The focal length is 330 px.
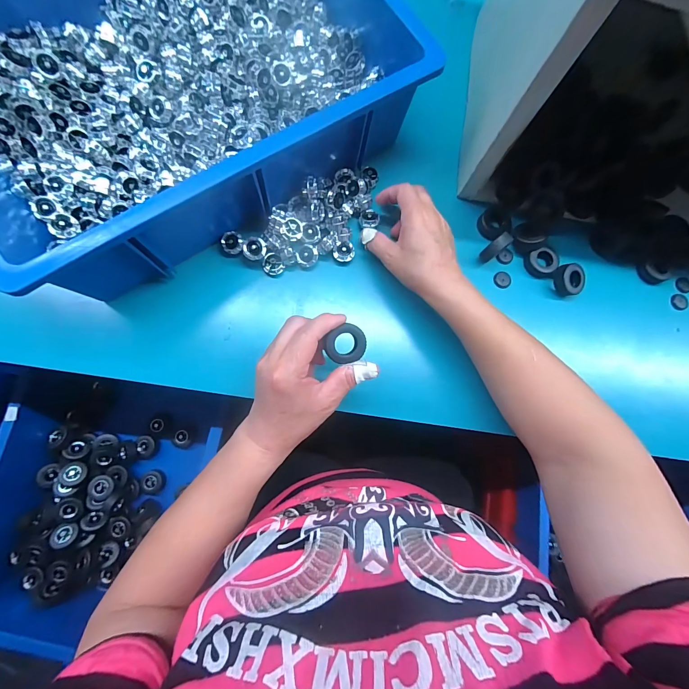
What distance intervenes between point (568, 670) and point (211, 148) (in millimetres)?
503

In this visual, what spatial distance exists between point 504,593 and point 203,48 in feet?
1.910

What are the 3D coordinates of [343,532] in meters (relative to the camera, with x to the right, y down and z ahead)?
(-0.001, 0.149, 0.258)

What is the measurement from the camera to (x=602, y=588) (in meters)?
0.221

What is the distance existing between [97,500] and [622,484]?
662 millimetres

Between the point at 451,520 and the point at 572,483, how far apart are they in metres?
0.104

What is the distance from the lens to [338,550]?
241 millimetres

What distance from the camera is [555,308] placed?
400 millimetres

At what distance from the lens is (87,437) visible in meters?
0.543

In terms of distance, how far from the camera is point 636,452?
25.7 cm

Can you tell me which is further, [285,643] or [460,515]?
[460,515]

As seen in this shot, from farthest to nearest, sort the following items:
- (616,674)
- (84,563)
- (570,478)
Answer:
(84,563), (570,478), (616,674)

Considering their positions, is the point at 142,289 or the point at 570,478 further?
the point at 142,289

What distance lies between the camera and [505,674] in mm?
167

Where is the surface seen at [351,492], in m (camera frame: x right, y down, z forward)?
(0.007, 0.153, 0.335)

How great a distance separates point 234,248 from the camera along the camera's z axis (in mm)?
367

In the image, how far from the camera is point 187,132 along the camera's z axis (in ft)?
1.153

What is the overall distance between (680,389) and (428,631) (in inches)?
17.18

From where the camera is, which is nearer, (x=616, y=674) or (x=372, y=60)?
(x=616, y=674)

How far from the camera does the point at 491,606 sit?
7.86 inches

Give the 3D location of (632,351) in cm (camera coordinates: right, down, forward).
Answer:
(35.9, 0.9, 40.5)

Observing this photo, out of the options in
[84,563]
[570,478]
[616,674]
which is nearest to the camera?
[616,674]

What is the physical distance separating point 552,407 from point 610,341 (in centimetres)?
20.1
